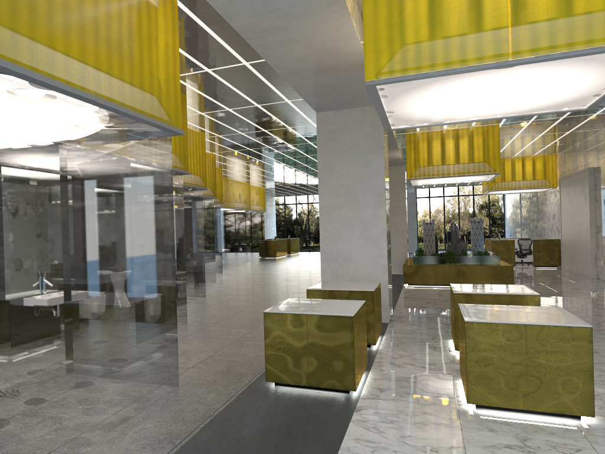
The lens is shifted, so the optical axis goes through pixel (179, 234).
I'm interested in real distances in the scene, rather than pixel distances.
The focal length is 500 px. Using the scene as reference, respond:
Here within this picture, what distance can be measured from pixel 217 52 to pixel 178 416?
6.93m

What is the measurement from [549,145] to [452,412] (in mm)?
22611

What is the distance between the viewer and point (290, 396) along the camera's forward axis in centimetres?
714

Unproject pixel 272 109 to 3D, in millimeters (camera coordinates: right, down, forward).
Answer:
(2723, -3676, 14834)

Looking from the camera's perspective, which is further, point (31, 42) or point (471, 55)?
point (471, 55)

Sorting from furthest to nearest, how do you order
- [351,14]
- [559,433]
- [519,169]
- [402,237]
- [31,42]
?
[519,169] → [402,237] → [351,14] → [559,433] → [31,42]

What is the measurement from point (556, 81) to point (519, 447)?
451 cm

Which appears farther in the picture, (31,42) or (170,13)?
(170,13)

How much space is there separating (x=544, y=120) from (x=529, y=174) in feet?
35.3

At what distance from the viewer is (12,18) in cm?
459

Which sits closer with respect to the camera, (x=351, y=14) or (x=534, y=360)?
(x=534, y=360)

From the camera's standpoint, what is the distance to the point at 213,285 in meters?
22.0

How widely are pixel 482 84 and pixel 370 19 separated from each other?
172cm

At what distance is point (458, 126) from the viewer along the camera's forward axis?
18206mm

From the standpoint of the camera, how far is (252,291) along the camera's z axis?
64.5ft

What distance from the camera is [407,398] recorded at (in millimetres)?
6900

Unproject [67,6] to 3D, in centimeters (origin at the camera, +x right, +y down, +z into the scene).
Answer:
(-118, -240, 532)

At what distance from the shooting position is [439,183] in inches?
848

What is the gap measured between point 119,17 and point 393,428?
5.91m

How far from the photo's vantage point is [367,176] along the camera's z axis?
12544 mm

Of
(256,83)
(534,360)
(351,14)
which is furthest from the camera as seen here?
(256,83)

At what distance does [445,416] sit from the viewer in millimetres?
6222

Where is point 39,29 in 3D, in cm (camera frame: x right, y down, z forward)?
(-136, -200, 491)
